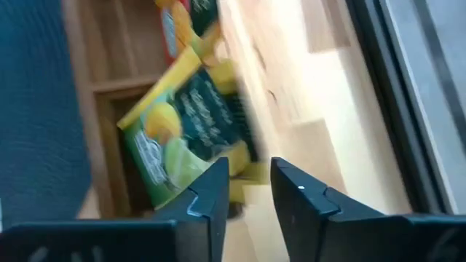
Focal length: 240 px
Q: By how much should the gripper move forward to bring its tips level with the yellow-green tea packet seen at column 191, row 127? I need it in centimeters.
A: 1.5 cm
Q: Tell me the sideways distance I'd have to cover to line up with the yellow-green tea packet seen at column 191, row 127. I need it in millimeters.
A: 31 mm left
